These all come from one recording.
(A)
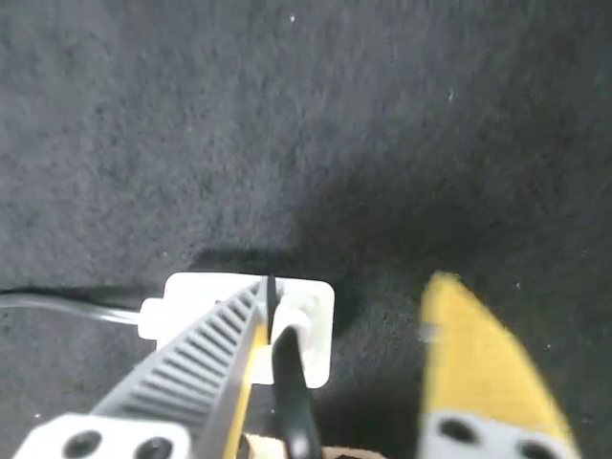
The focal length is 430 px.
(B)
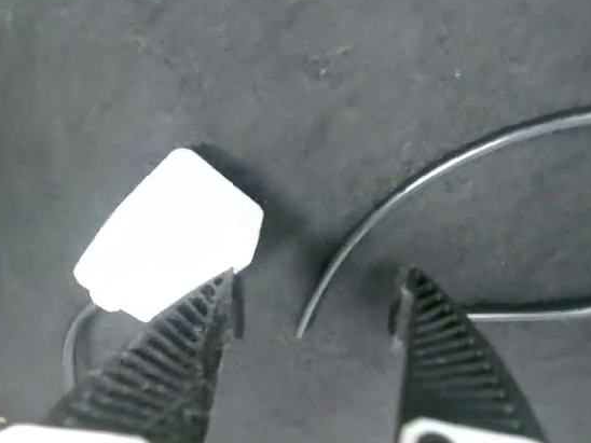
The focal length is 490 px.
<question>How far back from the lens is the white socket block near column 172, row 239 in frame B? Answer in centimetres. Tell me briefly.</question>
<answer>13 centimetres.</answer>
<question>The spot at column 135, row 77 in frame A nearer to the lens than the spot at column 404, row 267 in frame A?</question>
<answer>yes</answer>
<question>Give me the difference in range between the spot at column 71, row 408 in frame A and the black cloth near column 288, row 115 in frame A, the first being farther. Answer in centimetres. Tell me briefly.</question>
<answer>4 centimetres behind.</answer>
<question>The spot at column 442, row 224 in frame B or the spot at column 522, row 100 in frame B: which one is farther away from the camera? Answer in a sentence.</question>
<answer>The more distant is the spot at column 442, row 224 in frame B.</answer>
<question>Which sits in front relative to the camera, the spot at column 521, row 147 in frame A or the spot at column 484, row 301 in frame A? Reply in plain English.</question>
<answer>Should be the spot at column 521, row 147 in frame A.</answer>
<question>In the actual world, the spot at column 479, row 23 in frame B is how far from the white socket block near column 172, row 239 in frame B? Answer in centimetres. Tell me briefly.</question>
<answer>Close to 9 centimetres.</answer>
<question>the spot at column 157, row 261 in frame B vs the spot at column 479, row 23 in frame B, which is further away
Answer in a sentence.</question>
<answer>I'd go with the spot at column 157, row 261 in frame B.</answer>
